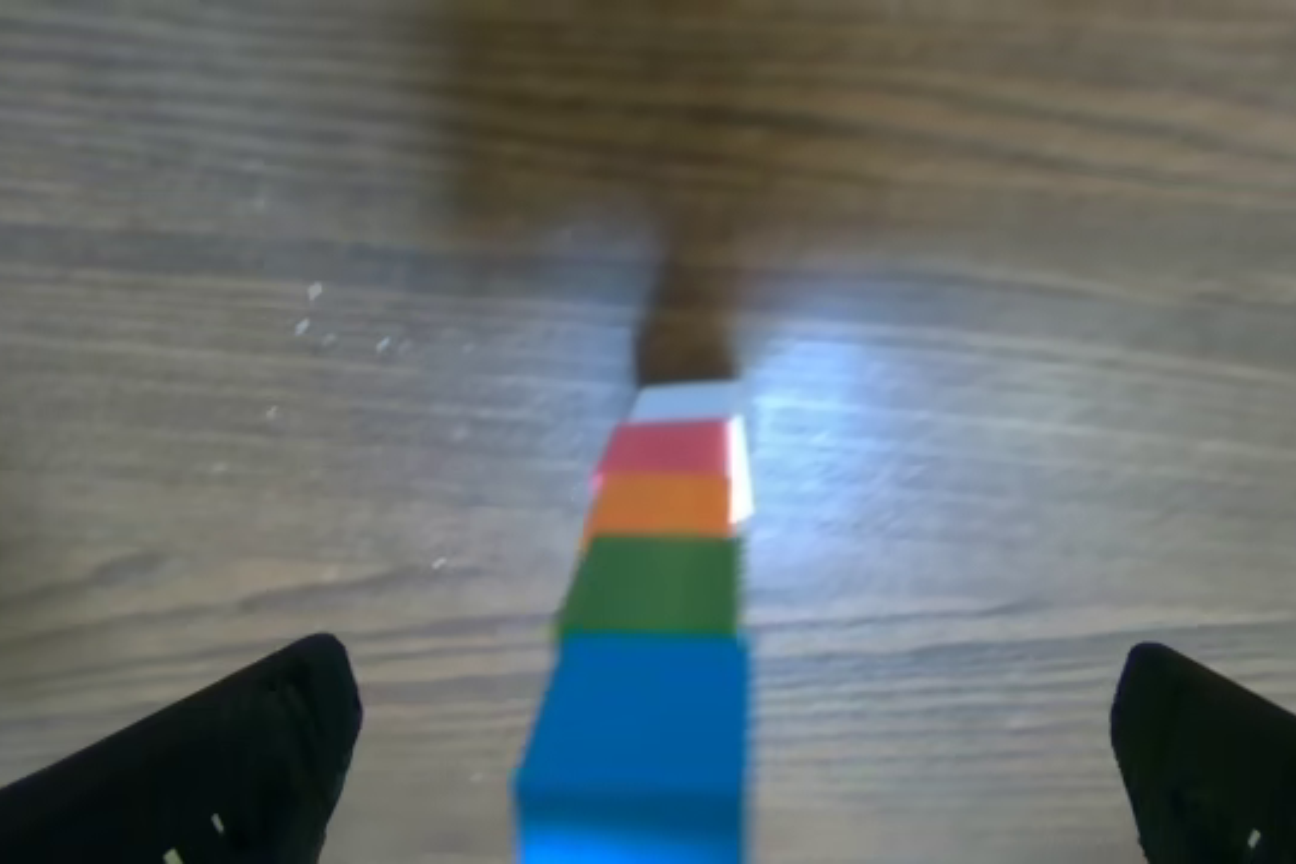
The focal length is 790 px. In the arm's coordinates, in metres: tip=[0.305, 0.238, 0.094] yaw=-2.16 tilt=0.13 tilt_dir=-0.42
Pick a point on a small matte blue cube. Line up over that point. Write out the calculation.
Small matte blue cube: at (632, 771)
Spot straight below the gripper: (741, 570)
Offset right in the image ~ -0.012 m
Offset up in the image ~ -0.011 m
Image right, in the arm's axes = (cos(yaw), sin(yaw)) = (cos(-2.16), sin(-2.16)) = (-0.556, -0.831)
Image up, in the arm's axes = (-sin(yaw), cos(yaw)) = (0.831, -0.556)
Move = offset right * image right + offset up * image up = -0.012 * (-0.556, -0.831) + (-0.011) * (0.831, -0.556) = (-0.002, 0.016) m
Goal = tip + move = (0.305, 0.238) + (-0.002, 0.016) = (0.303, 0.254) m
Length of the move = sqrt((-0.002)**2 + 0.016**2) = 0.016 m
Already lined up (within 0.02 m)? 0.016 < 0.02, so yes
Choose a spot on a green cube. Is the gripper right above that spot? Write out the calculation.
Green cube: at (654, 586)
Spot straight below the gripper: (741, 570)
Offset right in the image ~ -0.014 m
Offset up in the image ~ -0.003 m
Image right, in the arm's axes = (cos(yaw), sin(yaw)) = (cos(-2.16), sin(-2.16)) = (-0.556, -0.831)
Image up, in the arm's axes = (-sin(yaw), cos(yaw)) = (0.831, -0.556)
Move = offset right * image right + offset up * image up = -0.014 * (-0.556, -0.831) + (-0.003) * (0.831, -0.556) = (0.005, 0.013) m
Goal = tip + move = (0.305, 0.238) + (0.005, 0.013) = (0.310, 0.251) m
Length of the move = sqrt(0.005**2 + 0.013**2) = 0.014 m
Lined up (within 0.02 m)? 0.014 < 0.02, so yes
